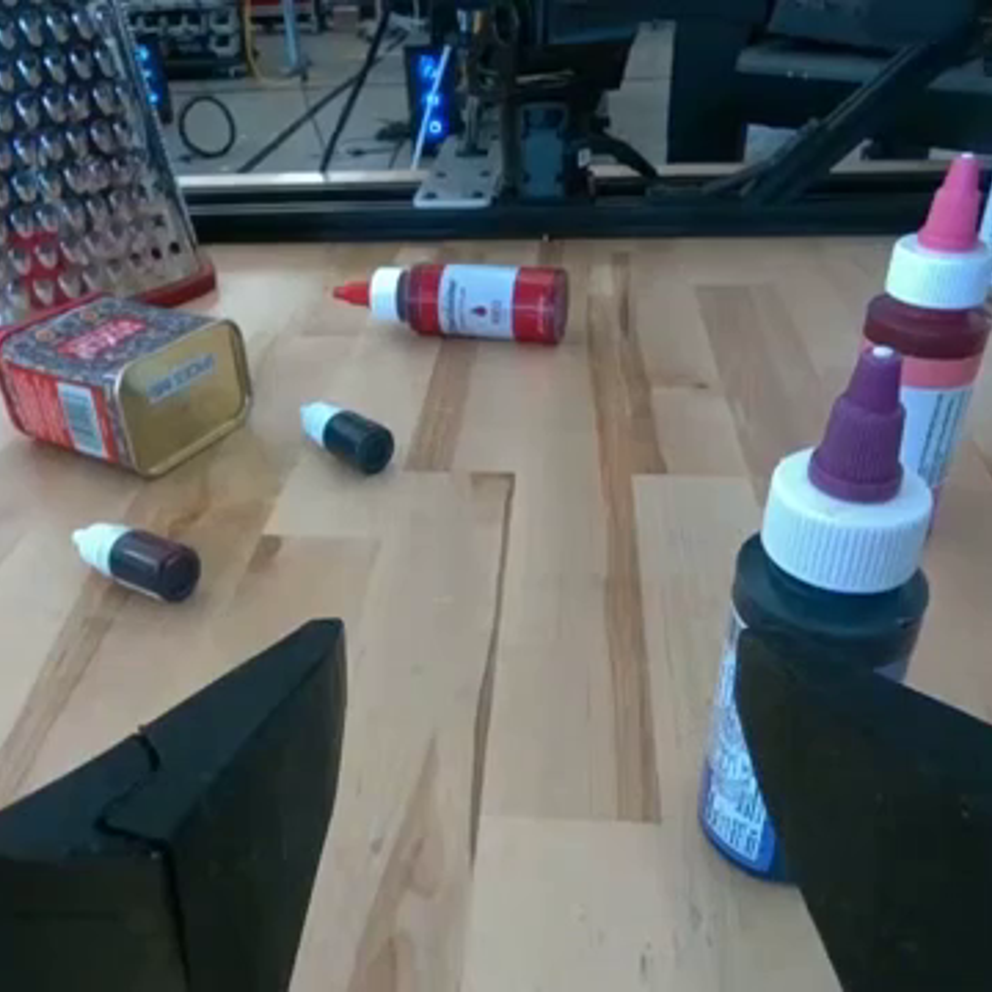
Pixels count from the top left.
what in-plane offset gets the end effector aligned with the red-filled bottle in the wrist cam view
[centimetres] No need to be exact.
I'd say 12 cm right and 2 cm up.
Could you estimate how far the red tin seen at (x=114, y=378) is from the fingertips of the gripper in centimetres? No need to be exact.
Roughly 27 cm.
if the hand moves 12 cm straight ahead, does it still fall short of the red-filled bottle
Yes or no?
yes
